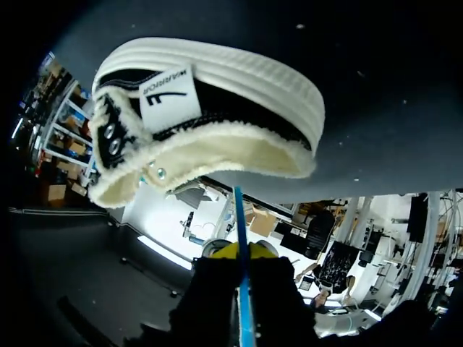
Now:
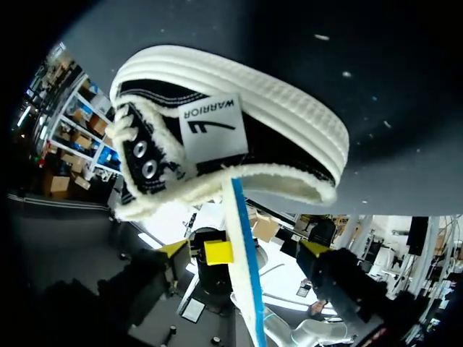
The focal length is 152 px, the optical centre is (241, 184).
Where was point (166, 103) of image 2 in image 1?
[133, 86]
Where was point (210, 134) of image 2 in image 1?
[165, 104]
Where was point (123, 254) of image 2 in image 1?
[124, 258]
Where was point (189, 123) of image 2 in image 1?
[147, 97]
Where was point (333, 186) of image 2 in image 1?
[308, 150]
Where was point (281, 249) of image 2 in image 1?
[281, 244]
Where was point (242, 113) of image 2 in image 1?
[194, 79]
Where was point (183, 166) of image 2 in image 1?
[140, 137]
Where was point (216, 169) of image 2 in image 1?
[169, 135]
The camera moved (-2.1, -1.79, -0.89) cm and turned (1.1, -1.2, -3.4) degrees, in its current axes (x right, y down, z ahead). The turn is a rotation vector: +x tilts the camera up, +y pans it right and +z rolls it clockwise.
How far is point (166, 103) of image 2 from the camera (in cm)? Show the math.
In image 1: (133, 86)
Lens distortion: too large to triangulate
Depth by eye ~ 8.1 cm
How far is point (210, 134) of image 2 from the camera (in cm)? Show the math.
In image 1: (165, 104)
Lens distortion: too large to triangulate
Depth by eye ~ 7.6 cm
